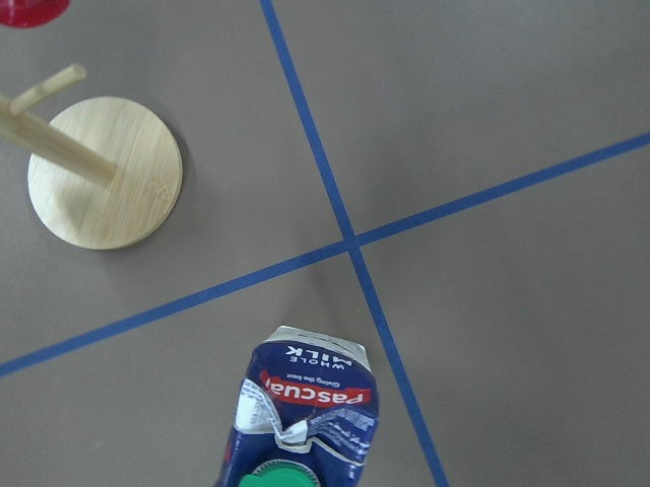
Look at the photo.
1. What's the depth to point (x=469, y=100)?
Point (x=469, y=100) sits about 40.7 centimetres away.
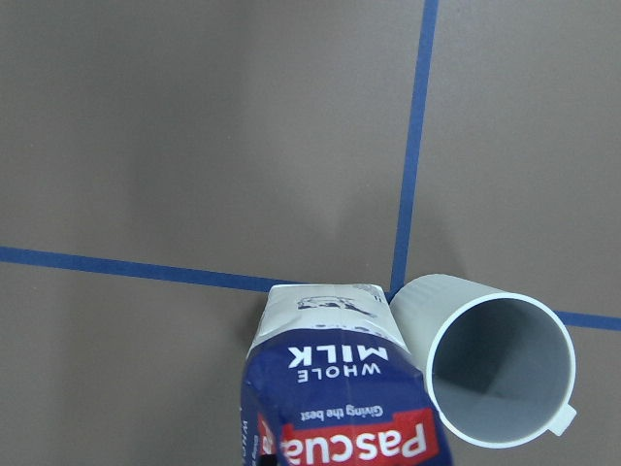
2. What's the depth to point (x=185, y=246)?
Point (x=185, y=246) sits about 31.0 centimetres away.
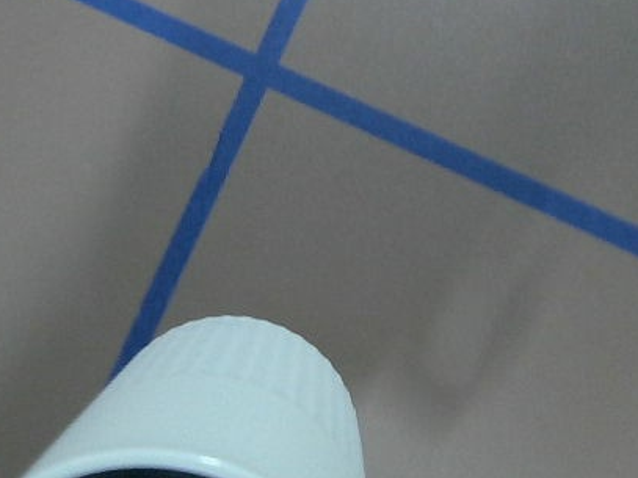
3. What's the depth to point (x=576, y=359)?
Point (x=576, y=359) sits about 28.2 centimetres away.
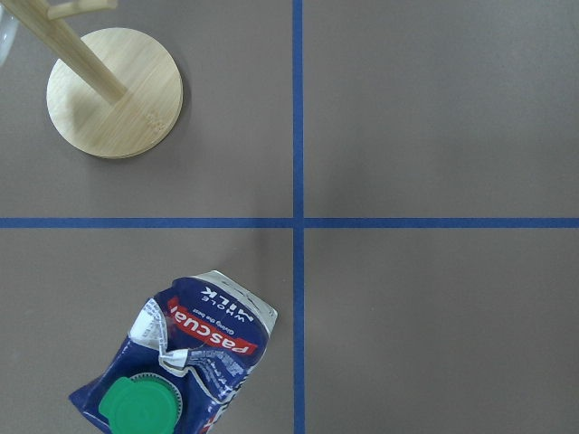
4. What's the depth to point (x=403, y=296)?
Point (x=403, y=296) sits about 39.5 centimetres away.
